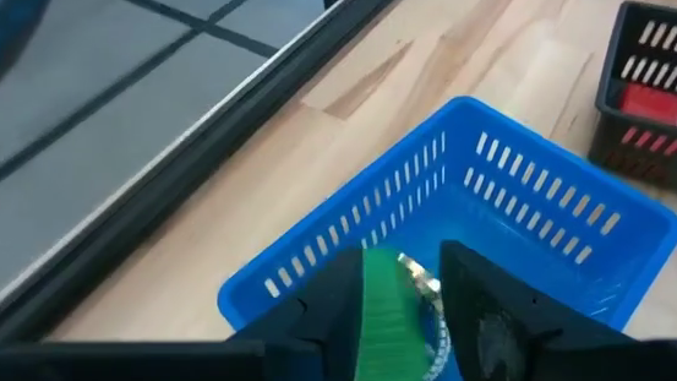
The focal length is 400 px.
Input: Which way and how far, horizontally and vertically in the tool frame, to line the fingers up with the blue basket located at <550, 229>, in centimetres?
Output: right 8.2 cm / down 3.3 cm
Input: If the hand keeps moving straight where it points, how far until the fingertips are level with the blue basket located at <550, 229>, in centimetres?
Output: 8.6 cm
